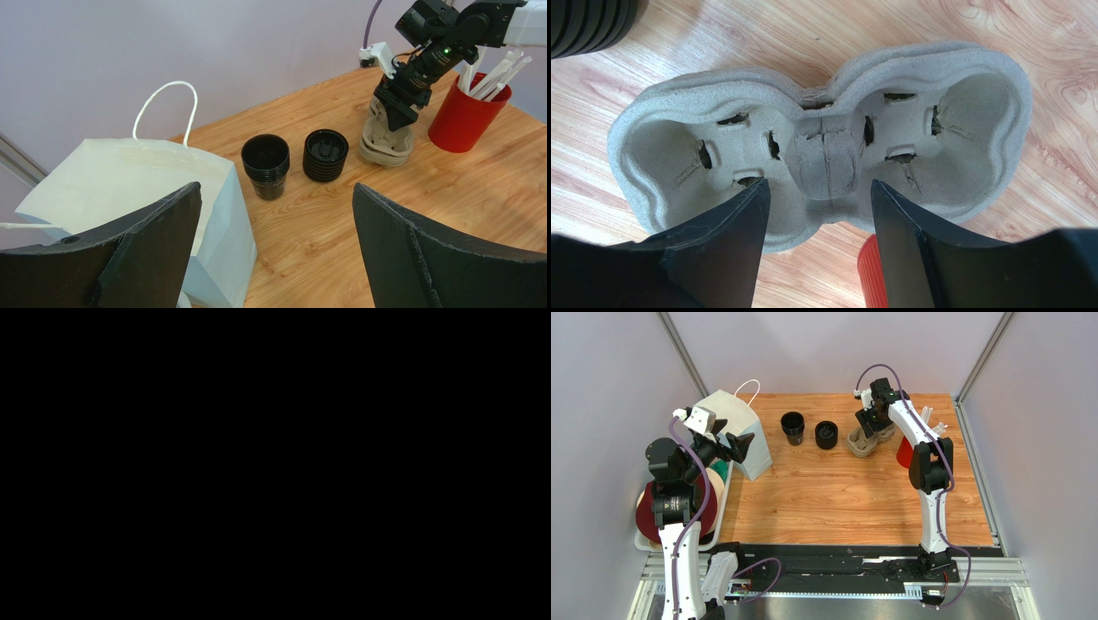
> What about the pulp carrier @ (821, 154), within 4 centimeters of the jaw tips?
Yes
